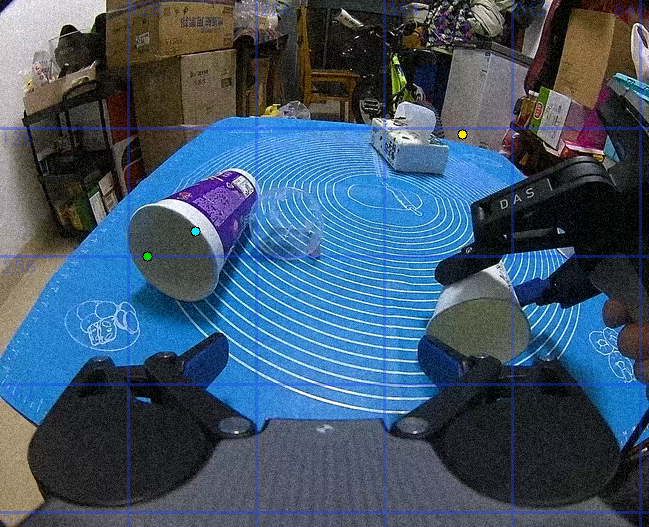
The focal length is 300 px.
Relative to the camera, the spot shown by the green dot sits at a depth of 19.5 centimeters.
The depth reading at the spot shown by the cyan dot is 17.7 centimeters.
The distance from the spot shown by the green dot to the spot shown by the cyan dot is 5.5 centimeters.
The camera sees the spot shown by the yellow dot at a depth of 145.1 centimeters.
